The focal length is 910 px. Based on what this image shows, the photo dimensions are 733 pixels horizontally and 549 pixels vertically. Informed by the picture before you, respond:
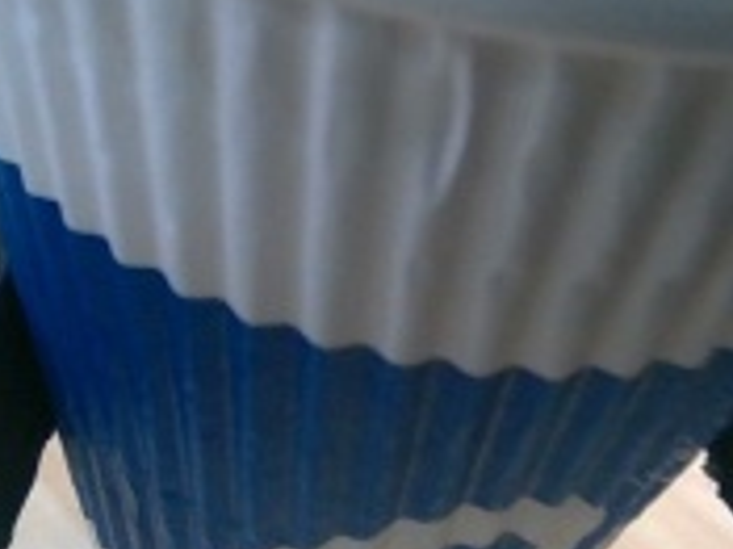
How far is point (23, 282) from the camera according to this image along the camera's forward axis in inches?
2.58

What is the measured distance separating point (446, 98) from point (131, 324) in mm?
27

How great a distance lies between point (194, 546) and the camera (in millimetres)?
70

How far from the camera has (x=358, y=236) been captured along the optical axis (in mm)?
46

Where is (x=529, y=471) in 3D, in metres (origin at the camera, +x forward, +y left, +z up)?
(0.061, -0.010, -0.012)

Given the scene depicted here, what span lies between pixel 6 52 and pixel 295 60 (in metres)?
0.018

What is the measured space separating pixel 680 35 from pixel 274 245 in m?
0.022

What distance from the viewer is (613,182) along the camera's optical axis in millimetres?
42

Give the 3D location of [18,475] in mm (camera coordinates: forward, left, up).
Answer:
(77, 30, -17)

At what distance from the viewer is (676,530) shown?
0.312m

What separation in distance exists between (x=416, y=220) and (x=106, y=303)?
0.073 ft

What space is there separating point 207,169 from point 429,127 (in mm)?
11

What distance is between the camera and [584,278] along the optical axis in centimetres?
4.8

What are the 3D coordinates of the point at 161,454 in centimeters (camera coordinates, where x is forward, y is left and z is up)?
(6.4, 1.4, -1.2)

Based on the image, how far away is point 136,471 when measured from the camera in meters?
0.068

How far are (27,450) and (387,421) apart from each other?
0.038m

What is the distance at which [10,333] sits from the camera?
0.239ft

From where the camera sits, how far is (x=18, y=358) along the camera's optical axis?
0.075 meters
